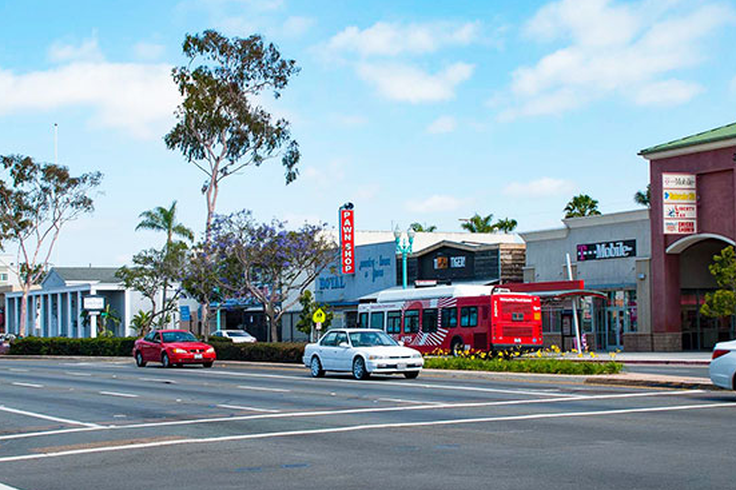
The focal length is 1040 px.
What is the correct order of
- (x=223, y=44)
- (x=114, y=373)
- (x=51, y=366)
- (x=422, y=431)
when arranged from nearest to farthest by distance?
(x=422, y=431), (x=114, y=373), (x=51, y=366), (x=223, y=44)

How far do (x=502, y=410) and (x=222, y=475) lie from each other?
8573 millimetres

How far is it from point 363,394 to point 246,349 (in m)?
22.6

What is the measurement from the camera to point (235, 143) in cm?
5556

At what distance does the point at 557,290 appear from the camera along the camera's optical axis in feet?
151

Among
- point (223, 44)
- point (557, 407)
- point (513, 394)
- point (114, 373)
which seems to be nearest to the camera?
point (557, 407)

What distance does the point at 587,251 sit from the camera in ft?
172

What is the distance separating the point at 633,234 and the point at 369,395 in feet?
99.6

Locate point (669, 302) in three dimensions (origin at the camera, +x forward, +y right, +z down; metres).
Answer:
(48.61, 14.02, 2.68)

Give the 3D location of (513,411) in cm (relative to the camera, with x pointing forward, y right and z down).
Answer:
(1857, 260, 298)

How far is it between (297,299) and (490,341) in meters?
28.3

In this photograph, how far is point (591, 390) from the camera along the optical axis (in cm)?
2419

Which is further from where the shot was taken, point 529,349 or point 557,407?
point 529,349

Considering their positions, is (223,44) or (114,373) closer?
(114,373)

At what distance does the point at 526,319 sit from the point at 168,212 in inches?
1539

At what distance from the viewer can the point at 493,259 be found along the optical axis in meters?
55.7

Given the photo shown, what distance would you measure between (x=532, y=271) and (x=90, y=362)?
23115 mm

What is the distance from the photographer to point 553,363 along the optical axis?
1176 inches

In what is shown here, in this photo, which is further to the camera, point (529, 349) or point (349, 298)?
point (349, 298)

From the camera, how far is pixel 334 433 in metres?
15.5

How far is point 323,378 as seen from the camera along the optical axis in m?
31.2

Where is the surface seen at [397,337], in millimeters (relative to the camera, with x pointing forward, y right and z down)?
(42096, 1189, 3735)

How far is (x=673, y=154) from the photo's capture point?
48.0m
